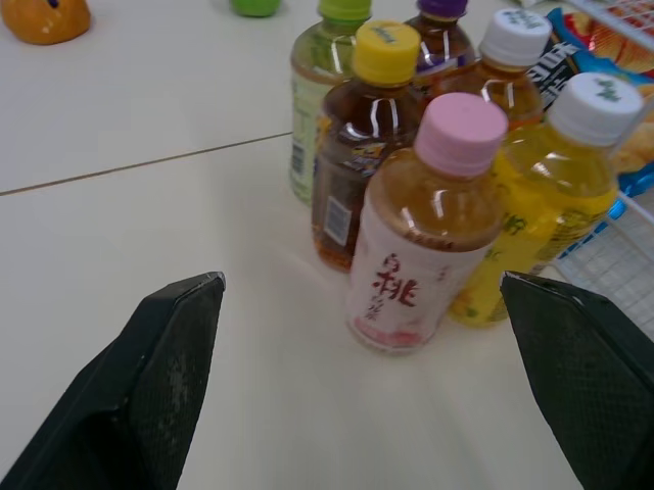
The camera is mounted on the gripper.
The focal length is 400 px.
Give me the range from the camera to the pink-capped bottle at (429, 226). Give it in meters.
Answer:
0.165 m from the camera.
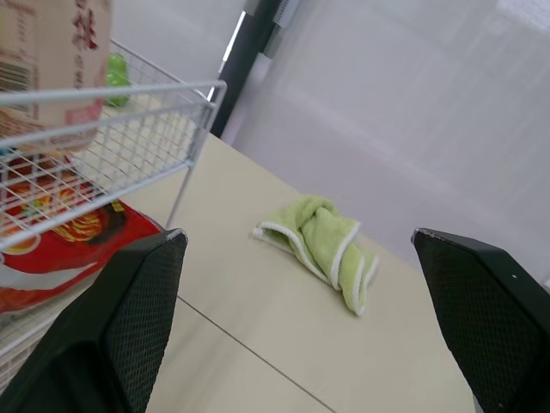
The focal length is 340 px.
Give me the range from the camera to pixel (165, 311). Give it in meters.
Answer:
0.082 m from the camera.
